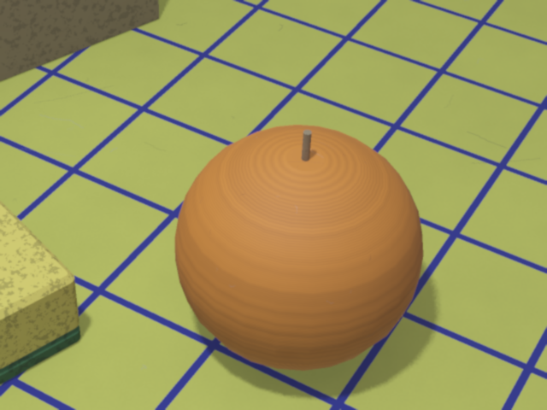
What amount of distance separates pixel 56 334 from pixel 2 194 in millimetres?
86

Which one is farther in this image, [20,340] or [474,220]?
[474,220]

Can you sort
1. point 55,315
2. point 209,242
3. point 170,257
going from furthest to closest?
point 170,257 > point 55,315 > point 209,242

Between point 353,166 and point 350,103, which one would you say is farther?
point 350,103

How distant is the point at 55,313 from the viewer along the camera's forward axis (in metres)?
0.372

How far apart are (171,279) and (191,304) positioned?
0.050m

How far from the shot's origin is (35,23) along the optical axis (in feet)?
1.608

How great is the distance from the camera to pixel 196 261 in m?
0.350

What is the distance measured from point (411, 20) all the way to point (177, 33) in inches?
4.35

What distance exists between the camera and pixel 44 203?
1.441 ft

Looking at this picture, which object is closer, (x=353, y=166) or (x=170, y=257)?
(x=353, y=166)

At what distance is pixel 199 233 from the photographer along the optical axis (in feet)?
1.147

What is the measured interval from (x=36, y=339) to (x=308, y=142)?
11.0 cm

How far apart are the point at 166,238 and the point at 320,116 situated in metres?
0.097

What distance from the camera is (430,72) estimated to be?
51.4cm

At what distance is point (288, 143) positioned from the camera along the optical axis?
0.356 meters

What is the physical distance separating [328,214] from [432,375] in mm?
80

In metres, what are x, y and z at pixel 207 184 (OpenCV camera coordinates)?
(-0.020, -0.006, 0.356)

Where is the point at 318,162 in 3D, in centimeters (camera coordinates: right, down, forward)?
(1.4, -1.3, 34.9)

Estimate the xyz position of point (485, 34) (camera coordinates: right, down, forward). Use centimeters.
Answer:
(9.8, -7.9, 53.8)

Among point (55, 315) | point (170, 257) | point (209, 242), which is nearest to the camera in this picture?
point (209, 242)

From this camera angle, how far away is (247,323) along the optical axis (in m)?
0.345

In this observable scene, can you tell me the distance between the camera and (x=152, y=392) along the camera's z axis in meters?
0.374
